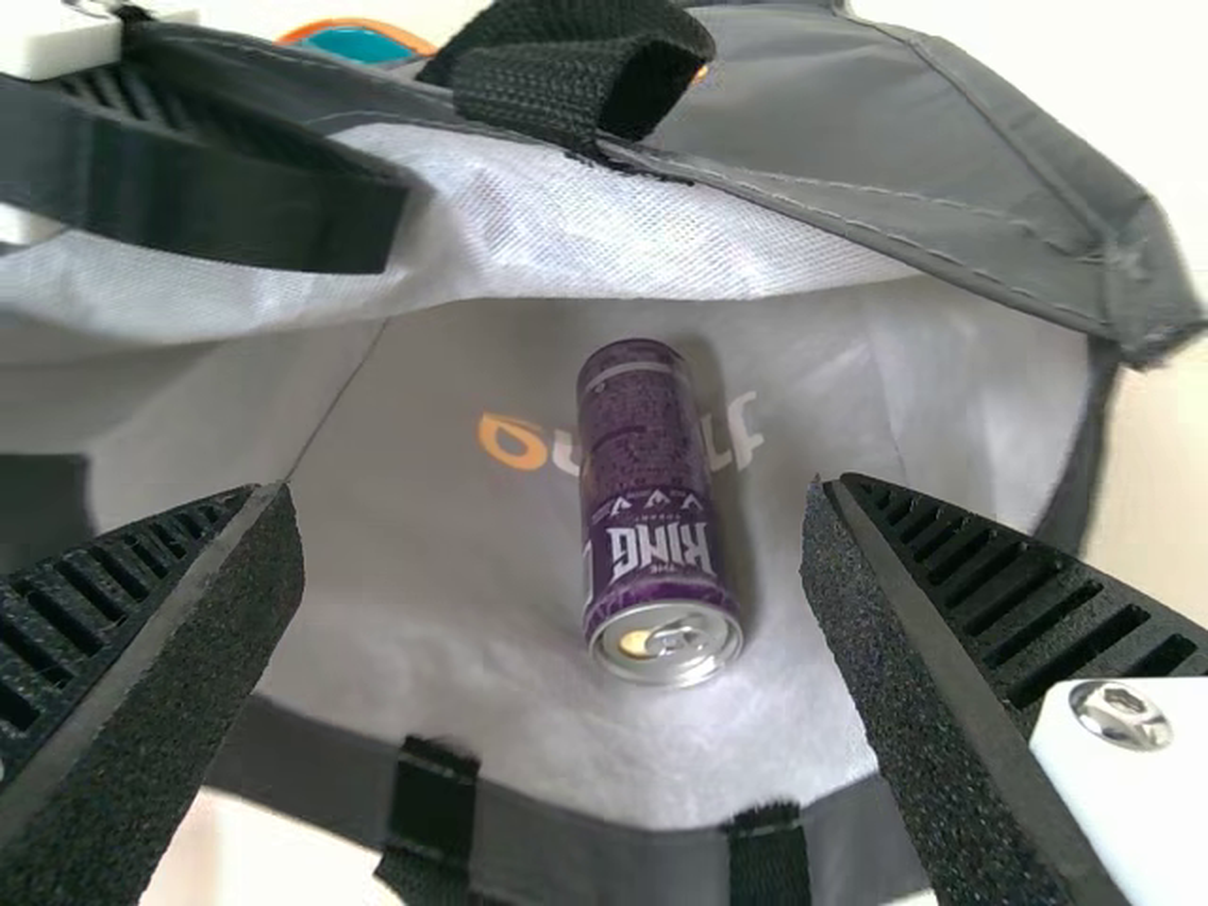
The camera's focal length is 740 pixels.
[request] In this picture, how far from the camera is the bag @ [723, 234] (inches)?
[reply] Estimated at 6.0 in.
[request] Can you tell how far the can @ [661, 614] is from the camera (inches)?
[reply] Roughly 10.1 in.
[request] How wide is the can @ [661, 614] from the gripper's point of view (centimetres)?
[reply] I'd say 5.0 cm.
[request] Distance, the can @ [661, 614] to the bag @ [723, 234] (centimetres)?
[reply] ~14.5 cm
